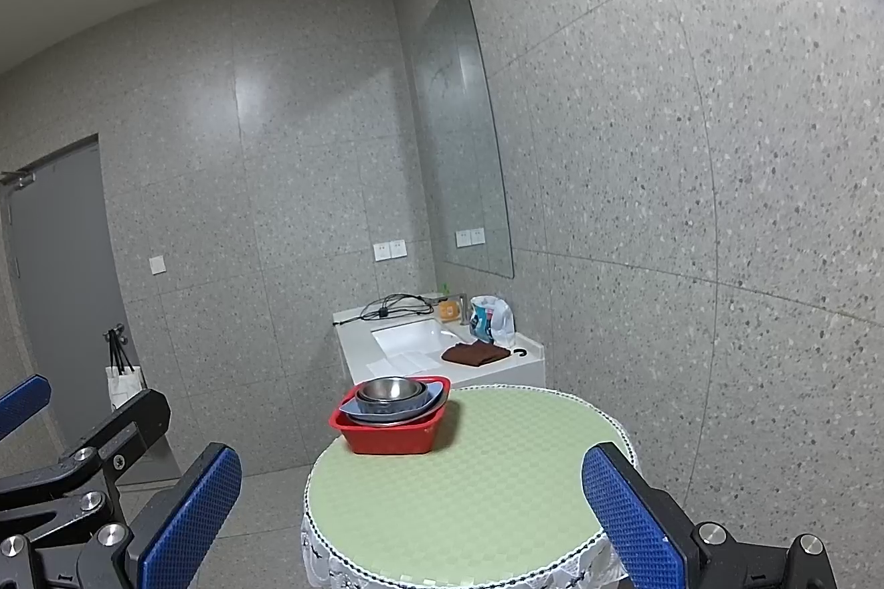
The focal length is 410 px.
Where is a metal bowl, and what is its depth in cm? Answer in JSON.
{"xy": [385, 395], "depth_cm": 81.2}
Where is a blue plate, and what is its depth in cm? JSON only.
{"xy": [352, 410], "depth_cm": 78.3}
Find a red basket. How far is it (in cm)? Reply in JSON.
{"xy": [415, 437], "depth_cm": 73.4}
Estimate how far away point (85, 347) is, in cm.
193.4
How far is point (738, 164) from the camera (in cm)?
45.6
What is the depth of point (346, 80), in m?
1.96
